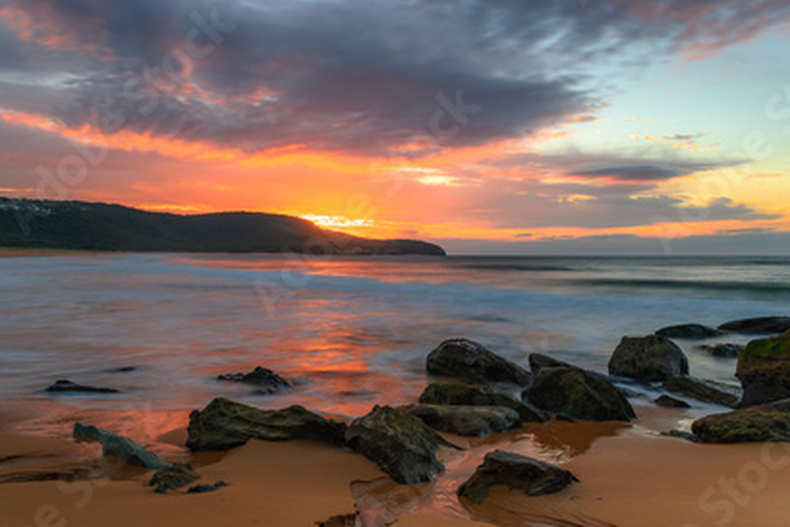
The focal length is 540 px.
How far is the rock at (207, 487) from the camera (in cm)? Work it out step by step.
Opposite edges: (186, 490), (227, 484)
Actual size ≈ 35.7 cm
Apparent size = √((227 − 186)² + (490 − 484)²) = 41 px
Depth = focal length × actual size ÷ apparent size = 540 × 35.7 ÷ 41 = 470.2 cm
